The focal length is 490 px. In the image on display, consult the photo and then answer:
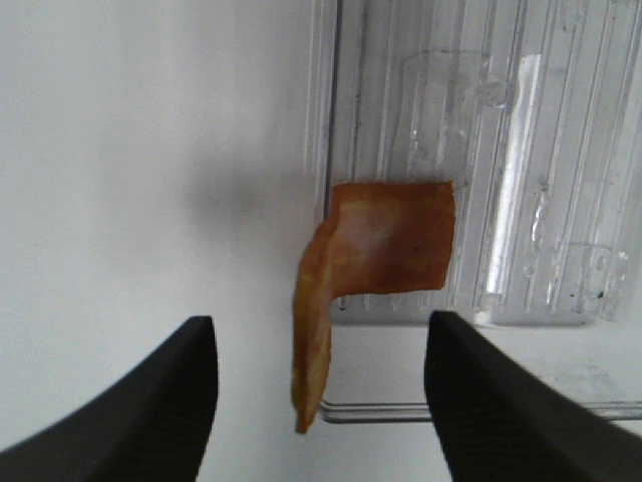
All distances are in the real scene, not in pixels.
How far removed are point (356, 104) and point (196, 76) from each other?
0.06 m

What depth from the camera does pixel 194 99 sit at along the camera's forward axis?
0.561ft

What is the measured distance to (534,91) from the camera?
0.598ft

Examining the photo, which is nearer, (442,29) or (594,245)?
(442,29)

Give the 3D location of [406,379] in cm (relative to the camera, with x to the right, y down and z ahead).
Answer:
(3.6, 6.7, 20.7)

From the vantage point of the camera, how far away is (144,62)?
16.7 centimetres

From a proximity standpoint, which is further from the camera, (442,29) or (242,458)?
(242,458)

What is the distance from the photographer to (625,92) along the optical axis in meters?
0.19

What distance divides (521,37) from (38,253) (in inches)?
7.41

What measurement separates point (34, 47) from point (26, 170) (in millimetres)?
41

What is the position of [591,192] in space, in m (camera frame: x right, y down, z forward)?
(0.106, -0.010, 0.194)

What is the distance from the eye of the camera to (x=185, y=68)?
168 millimetres

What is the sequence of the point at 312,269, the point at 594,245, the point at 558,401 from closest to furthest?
the point at 558,401, the point at 312,269, the point at 594,245

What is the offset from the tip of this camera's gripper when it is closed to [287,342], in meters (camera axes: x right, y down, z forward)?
(-0.013, 0.018, 0.077)

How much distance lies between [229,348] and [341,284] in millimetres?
52

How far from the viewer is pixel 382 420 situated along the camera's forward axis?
211mm

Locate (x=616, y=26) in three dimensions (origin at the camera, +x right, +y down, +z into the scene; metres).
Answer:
(0.107, -0.069, 0.179)

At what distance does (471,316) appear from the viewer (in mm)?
203

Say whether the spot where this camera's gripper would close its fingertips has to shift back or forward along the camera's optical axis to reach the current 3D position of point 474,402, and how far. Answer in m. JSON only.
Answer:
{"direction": "back", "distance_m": 0.030}

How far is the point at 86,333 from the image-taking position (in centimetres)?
18.8

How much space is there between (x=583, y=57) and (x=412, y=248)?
92 millimetres

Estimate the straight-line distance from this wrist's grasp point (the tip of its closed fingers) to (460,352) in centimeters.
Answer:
3.7

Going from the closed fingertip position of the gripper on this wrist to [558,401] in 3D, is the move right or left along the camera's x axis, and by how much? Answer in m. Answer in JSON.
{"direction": "right", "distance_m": 0.038}

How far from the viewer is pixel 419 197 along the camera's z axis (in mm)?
184

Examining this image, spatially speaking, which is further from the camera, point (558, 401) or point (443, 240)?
point (443, 240)

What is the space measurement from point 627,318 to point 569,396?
1.63 inches

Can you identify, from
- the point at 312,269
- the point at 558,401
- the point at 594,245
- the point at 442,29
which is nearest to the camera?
the point at 558,401
